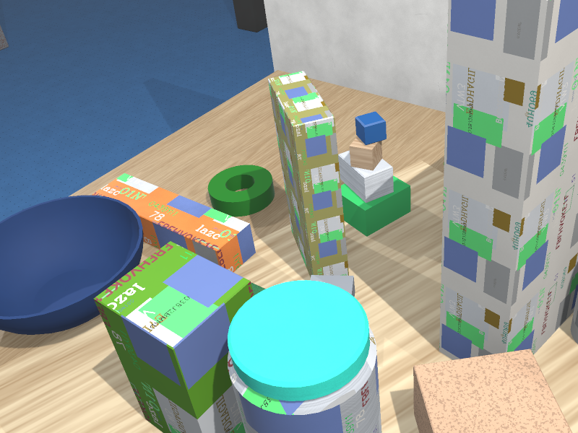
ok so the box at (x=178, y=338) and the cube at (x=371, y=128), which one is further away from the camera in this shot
The cube
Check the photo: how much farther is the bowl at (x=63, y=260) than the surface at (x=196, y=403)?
Approx. 241mm
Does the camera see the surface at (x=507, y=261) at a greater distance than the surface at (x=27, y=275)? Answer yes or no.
No
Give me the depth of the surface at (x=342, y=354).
Approx. 328mm
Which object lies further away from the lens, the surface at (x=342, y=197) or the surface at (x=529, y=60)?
The surface at (x=342, y=197)
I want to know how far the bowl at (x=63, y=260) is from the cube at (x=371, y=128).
Approx. 328mm
